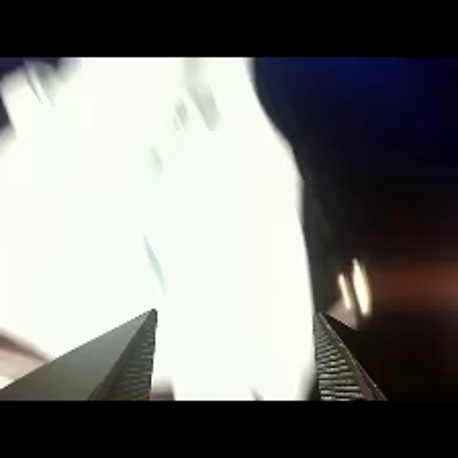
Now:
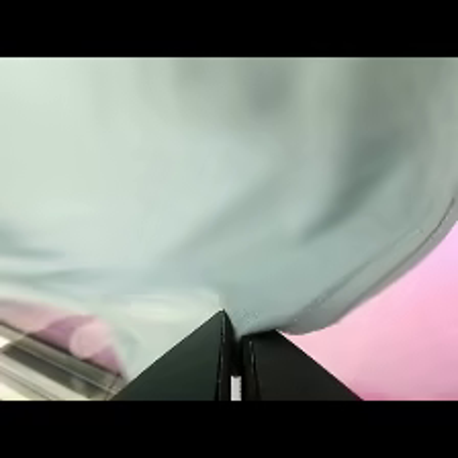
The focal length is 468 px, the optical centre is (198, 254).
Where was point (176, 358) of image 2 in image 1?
on the gripper
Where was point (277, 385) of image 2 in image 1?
on the gripper
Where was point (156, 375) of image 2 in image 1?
on the gripper
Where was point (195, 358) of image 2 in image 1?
on the gripper
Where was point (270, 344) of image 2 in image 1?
on the gripper
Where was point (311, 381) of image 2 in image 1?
on the gripper
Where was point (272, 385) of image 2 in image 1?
on the gripper
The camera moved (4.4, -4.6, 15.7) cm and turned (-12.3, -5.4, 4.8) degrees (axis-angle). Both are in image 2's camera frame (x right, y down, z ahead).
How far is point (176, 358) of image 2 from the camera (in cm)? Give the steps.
Same point in image 1: it moves with the camera, so can't triangulate
Depth by eye: about 12.2 cm
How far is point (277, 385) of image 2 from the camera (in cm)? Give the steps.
Same point in image 1: it moves with the camera, so can't triangulate
Depth by eye: about 10.8 cm
